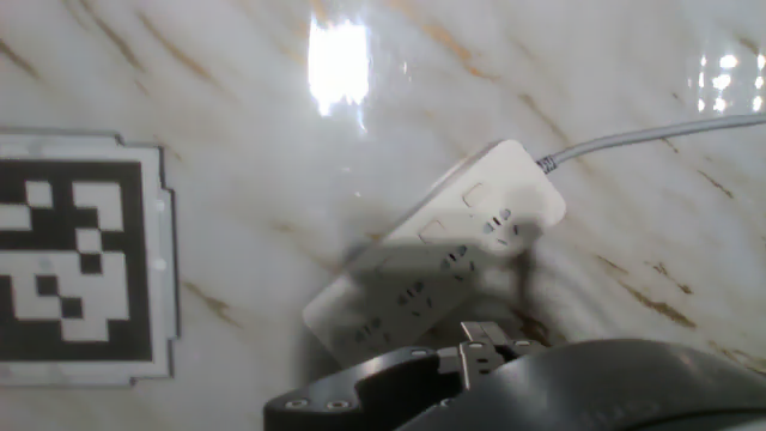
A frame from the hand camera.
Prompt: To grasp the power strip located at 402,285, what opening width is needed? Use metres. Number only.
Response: 0.075

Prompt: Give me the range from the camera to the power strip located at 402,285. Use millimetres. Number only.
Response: 406

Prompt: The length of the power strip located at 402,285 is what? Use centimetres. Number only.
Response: 20.8

